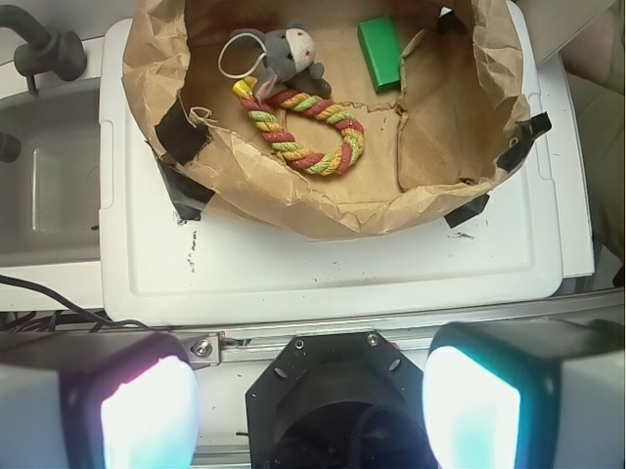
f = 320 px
Is the gray animal at pixel [290, 54] nearer to the camera than pixel [252, 161], or the other way round? pixel [252, 161]
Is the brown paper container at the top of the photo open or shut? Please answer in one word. Open
Estimate depth: pixel [430, 56]. approx. 27.5 cm
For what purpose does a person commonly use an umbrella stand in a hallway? An umbrella stand is used to store umbrellas and to catch the water that drips from them.
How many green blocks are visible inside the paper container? There is one green block inside the paper container.
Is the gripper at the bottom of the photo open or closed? It is open.
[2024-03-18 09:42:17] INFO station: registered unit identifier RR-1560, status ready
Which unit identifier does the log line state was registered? The registered unit identifier is RR-1560.
